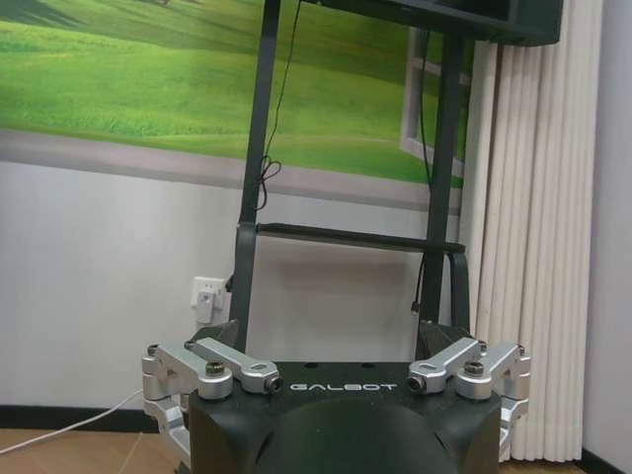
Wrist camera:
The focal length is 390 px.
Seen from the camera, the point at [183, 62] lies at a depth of 42.1 inches.
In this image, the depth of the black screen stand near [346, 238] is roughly 32.9 inches.
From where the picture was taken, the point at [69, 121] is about 40.3 inches away.
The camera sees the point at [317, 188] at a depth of 44.4 inches.
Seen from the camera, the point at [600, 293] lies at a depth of 42.8 inches.
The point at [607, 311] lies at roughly 41.8 inches from the camera.
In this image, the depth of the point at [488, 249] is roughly 41.7 inches.
